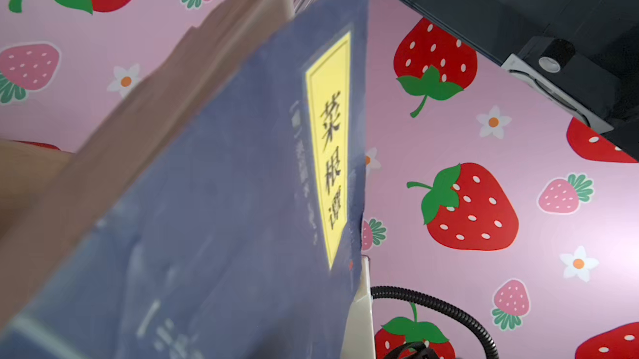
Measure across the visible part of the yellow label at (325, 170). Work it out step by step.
Real size ≈ 6.7 cm
Edge pixels: (324, 245), (328, 49)
Size in pixels = √((328 - 324)² + (245 - 49)²) = 196 px
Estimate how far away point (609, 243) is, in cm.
61.9
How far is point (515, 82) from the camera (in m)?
0.661
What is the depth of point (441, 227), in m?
0.694
